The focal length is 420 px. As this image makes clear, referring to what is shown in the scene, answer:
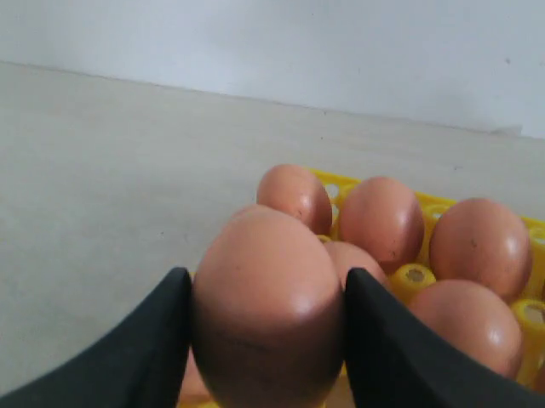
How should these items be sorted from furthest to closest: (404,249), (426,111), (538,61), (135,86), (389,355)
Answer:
(135,86)
(426,111)
(538,61)
(404,249)
(389,355)

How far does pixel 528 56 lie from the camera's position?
32.3 cm

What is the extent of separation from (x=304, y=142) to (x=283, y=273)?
30.4 cm

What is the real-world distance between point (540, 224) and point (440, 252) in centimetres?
7.1

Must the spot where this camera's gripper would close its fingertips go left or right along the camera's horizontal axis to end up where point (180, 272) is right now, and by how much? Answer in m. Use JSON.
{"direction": "left", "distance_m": 0.024}

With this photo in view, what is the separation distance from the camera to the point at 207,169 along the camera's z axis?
374mm

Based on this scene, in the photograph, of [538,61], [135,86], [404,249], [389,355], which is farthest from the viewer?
[135,86]

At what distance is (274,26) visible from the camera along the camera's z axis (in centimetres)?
40.9

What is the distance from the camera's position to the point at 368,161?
358mm

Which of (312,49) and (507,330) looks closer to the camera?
(507,330)

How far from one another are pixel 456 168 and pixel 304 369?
11.28 inches

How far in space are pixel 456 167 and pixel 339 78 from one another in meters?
0.141

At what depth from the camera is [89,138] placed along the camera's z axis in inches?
17.44

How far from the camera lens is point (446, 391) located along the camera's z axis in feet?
0.215

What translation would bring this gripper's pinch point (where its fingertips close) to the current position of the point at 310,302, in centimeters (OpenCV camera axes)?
(0.9, -0.5, -2.4)

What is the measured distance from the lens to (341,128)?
40.6 centimetres

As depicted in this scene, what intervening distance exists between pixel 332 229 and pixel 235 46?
27.8cm

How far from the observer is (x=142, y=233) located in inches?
12.37

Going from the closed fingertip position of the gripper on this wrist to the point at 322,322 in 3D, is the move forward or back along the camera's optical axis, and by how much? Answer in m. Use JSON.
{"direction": "back", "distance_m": 0.024}

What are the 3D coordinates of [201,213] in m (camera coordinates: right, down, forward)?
(-0.054, 0.022, 0.325)

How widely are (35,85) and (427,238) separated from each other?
1.880ft

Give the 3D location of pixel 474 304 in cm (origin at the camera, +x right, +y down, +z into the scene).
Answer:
(7.4, 4.3, 15.3)

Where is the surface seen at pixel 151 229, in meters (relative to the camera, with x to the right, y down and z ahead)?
(-0.090, 0.033, 0.316)

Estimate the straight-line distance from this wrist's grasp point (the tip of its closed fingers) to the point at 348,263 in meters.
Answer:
0.064

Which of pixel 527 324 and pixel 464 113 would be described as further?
pixel 464 113

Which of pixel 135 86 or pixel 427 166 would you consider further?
pixel 135 86

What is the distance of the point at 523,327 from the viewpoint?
168 millimetres
